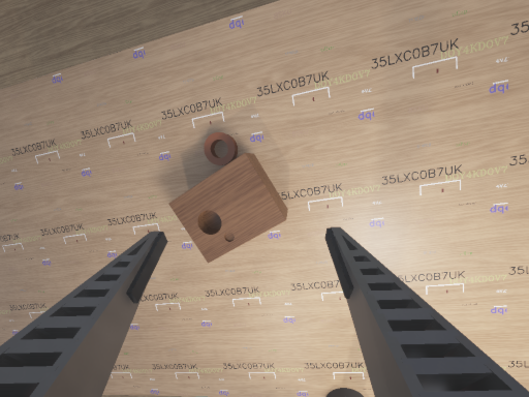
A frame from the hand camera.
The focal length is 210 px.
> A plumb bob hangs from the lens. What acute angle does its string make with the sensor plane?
76°
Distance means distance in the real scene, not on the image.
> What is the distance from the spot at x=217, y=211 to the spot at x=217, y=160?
10 cm
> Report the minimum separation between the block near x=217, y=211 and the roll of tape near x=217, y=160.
1 cm
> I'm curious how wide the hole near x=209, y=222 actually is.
4 cm
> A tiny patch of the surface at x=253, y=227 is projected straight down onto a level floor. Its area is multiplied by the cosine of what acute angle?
0°
